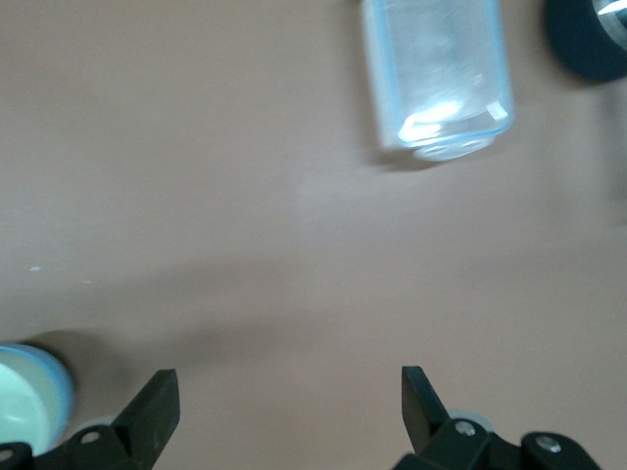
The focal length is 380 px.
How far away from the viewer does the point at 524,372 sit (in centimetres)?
49.2

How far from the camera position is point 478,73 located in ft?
1.34

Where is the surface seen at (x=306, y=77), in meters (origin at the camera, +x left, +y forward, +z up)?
(0.012, 0.448, 0.188)

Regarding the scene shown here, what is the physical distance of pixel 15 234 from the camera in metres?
0.42

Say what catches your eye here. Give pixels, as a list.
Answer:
- green bowl [20,403]

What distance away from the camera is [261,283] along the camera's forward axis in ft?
1.49

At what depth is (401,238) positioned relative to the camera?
1.542 feet

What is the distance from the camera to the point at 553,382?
49.7 cm

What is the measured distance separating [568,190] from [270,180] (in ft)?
1.26

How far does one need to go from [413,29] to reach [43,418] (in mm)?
557

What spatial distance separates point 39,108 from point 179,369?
339 mm

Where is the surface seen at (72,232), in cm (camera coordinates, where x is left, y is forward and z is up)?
(27.9, 43.2, 0.5)

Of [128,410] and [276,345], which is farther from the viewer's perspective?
[276,345]

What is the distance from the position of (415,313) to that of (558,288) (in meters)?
0.20

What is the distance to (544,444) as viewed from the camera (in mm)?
94

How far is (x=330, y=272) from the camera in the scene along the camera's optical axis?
462mm

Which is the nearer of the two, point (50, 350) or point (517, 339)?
point (50, 350)

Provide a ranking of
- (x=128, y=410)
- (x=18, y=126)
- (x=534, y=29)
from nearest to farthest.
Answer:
(x=128, y=410), (x=18, y=126), (x=534, y=29)
